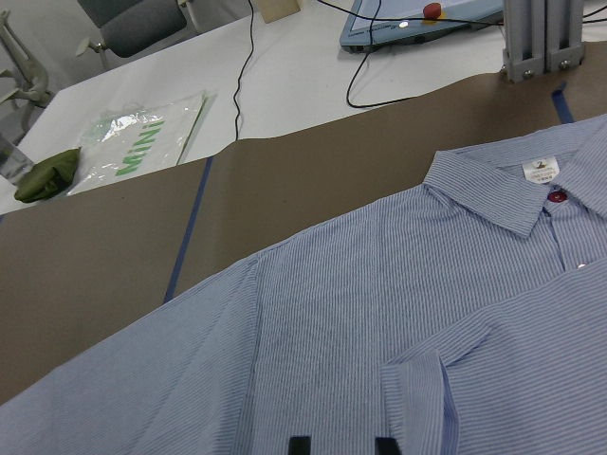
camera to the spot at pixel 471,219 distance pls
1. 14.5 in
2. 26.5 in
1
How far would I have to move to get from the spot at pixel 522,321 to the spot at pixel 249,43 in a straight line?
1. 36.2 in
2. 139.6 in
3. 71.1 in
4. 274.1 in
1
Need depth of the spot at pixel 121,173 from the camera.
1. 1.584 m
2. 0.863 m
2
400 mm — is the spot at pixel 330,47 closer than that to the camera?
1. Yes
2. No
2
